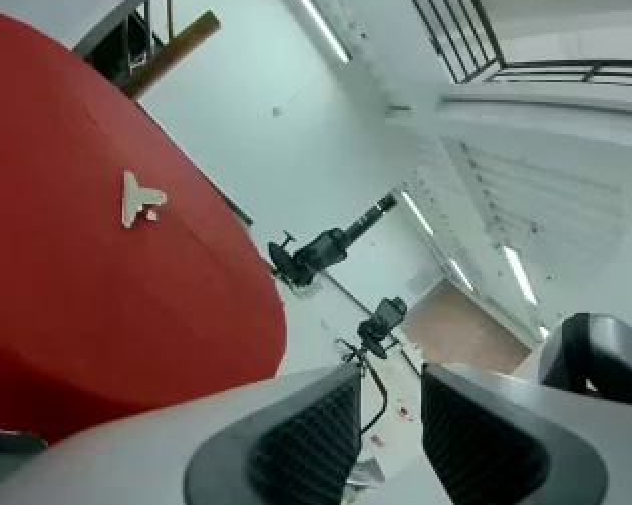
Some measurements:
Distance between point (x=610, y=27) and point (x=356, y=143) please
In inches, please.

My estimate is 146.1 inches.

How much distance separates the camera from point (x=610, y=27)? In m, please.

Somewhere near 1.921 metres.

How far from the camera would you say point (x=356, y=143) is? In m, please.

It's 4.039 metres away.

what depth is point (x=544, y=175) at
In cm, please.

About 200.7 centimetres.

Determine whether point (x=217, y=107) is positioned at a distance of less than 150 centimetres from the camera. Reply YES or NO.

NO

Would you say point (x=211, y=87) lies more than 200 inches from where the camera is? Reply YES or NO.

NO

